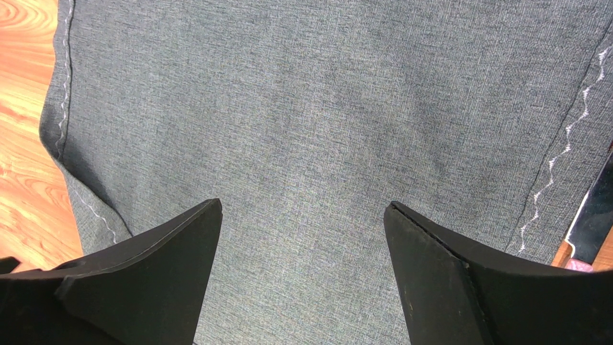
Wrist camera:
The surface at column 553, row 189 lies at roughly 7 inches from the camera.
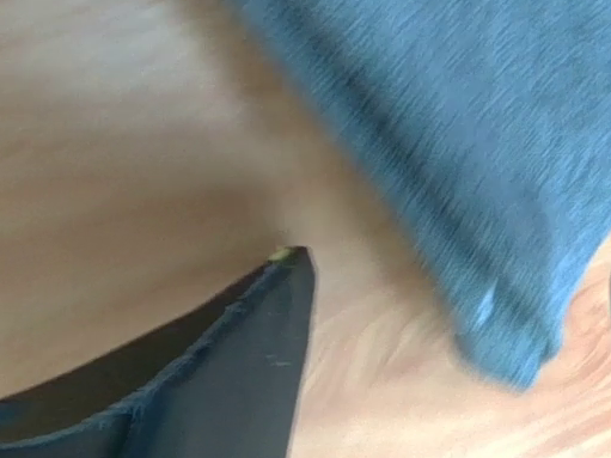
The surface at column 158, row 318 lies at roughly 6 inches from the camera.
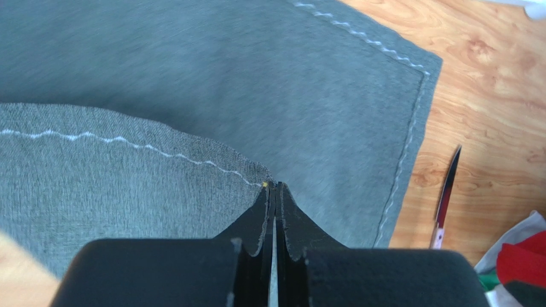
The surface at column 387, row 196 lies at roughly 14 inches from the camera.
